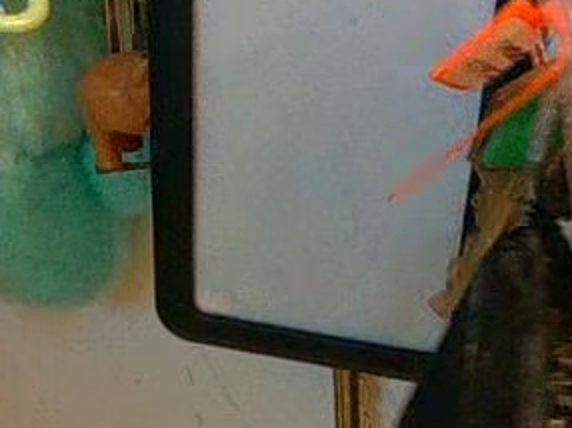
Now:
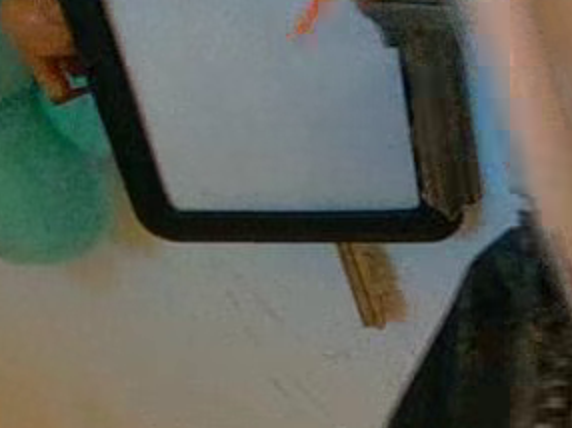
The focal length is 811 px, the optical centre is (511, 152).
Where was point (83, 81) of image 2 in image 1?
[133, 156]
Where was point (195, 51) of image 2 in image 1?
[265, 168]
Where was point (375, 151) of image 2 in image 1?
[410, 300]
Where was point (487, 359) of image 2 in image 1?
on the gripper
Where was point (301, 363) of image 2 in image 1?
out of view
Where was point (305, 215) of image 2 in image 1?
[321, 338]
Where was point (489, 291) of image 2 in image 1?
on the gripper
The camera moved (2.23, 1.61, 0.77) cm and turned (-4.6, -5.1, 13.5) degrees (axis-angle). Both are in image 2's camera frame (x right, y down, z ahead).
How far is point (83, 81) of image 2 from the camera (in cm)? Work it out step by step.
In image 1: (133, 156)
Lens distortion: small
Without the rotation = (133, 156) rotated by (4.6, 5.1, -13.5) degrees = (221, 169)
Parallax in x = 221 − 83 = 138 px
Pixels from centre = 221 − 511 = -290 px
Depth = (focal length × move right − pixels from centre × move ahead) ÷ parallax = (811 × 2.23 − (-290) × 0.77) ÷ 138 = (1808.53 − (-223.3)) ÷ 138 = 2031.83 ÷ 138 = 14.7 cm
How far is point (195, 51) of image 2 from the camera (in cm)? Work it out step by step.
In image 1: (265, 168)
Lens distortion: small
Without the rotation = (265, 168) rotated by (4.6, 5.1, -13.5) degrees = (344, 151)
Parallax in x = 344 − 195 = 149 px
Pixels from centre = 344 − 511 = -167 px
Depth = (focal length × move right − pixels from centre × move ahead) ÷ parallax = (811 × 2.23 − (-167) × 0.77) ÷ 149 = (1808.53 − (-128.59)) ÷ 149 = 1937.12 ÷ 149 = 13.0 cm
